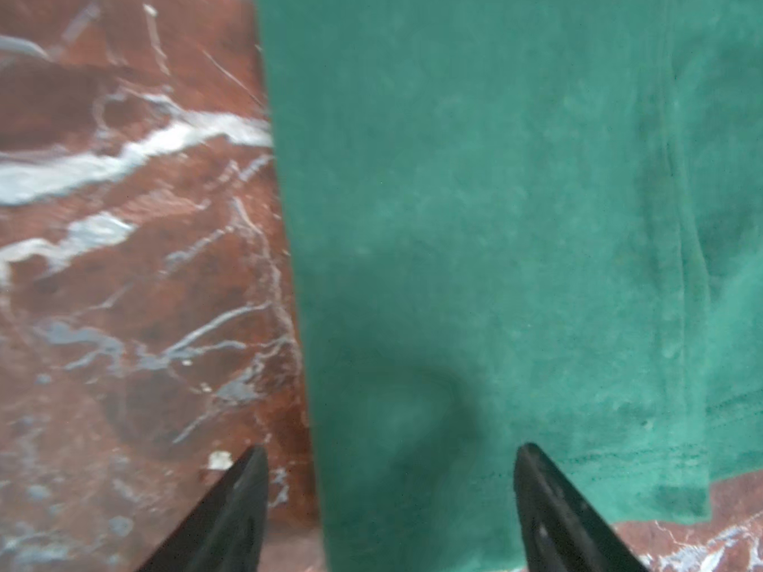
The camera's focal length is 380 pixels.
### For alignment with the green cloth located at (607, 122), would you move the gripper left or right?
right

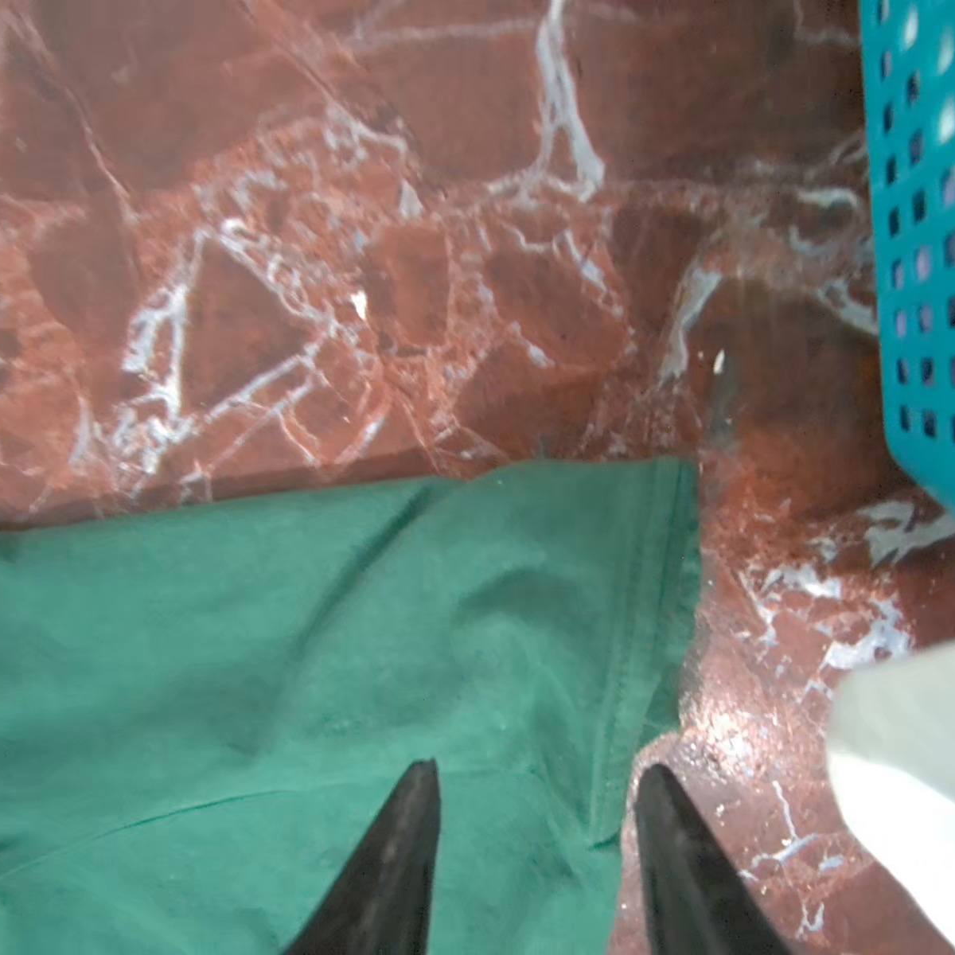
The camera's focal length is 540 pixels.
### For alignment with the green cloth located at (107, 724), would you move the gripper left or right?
left

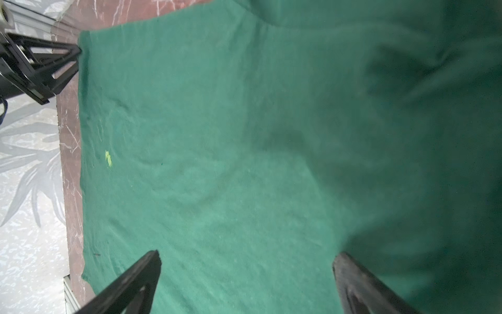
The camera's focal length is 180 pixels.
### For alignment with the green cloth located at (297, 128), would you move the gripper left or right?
right

